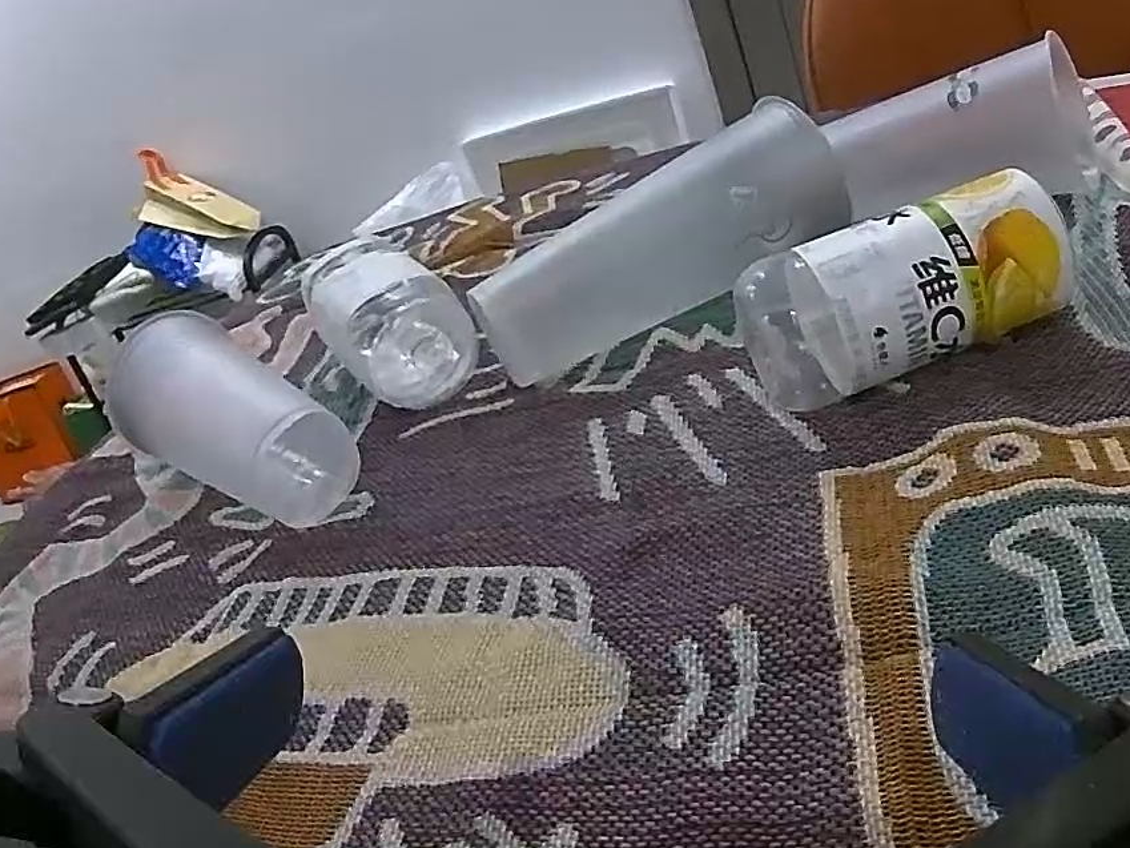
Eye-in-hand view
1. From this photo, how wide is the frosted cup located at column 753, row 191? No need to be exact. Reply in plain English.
A grasp on the frosted cup located at column 753, row 191 requires a jaw opening of about 7 cm.
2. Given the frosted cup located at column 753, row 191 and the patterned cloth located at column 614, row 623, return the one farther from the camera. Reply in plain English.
When the frosted cup located at column 753, row 191 and the patterned cloth located at column 614, row 623 are compared by camera distance, the farther is the frosted cup.
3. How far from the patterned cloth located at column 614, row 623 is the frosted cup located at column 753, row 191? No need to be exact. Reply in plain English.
Straight-line distance, the frosted cup located at column 753, row 191 to the patterned cloth located at column 614, row 623: 24 cm.
